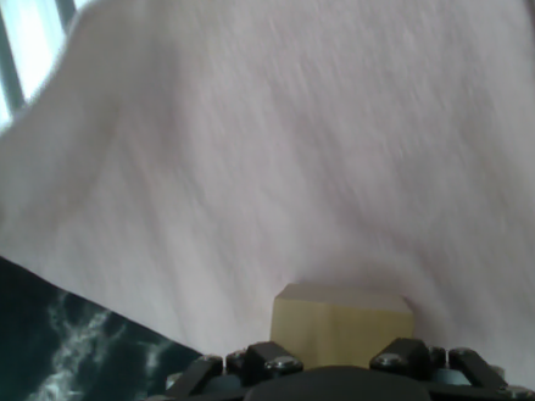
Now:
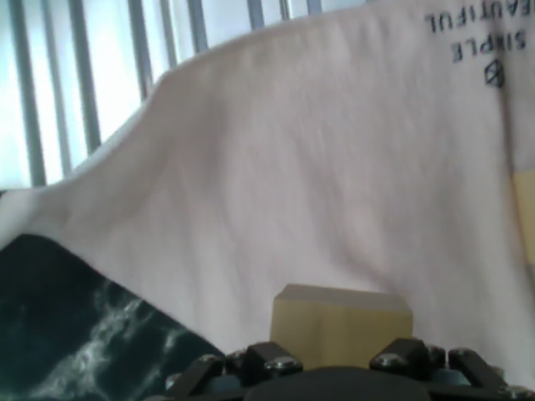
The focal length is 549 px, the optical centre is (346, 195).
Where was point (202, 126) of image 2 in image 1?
[150, 81]
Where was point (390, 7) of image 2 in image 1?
out of view
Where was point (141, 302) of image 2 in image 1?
[109, 314]
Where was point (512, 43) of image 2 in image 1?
out of view
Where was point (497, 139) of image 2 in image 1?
[528, 41]
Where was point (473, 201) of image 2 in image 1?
[508, 126]
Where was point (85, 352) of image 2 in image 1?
[50, 387]
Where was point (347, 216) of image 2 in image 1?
[350, 169]
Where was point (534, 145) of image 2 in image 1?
out of view
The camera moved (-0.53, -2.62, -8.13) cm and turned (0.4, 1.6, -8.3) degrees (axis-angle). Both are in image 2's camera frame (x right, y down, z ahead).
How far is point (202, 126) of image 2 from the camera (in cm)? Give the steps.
Same point in image 1: (150, 81)
Lens distortion: small
With the camera's turn undone = (150, 81) rotated by (-0.4, -1.6, 8.3) degrees = (151, 55)
Parallax in y = 55 - 126 = -71 px
Pixels from centre = 55 - 195 = -140 px
Depth = (focal length * move down - pixels from centre * move ahead) / parallax = (549 * (-2.62) - (-140) * (-8.13)) / (-71) = (-1438.38 - 1138.2) / (-71) = -2576.58 / (-71) = 36.3 cm
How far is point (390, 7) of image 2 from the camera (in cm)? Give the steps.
Same point in image 1: out of view, so can't triangulate
Depth by eye ≈ 36.7 cm
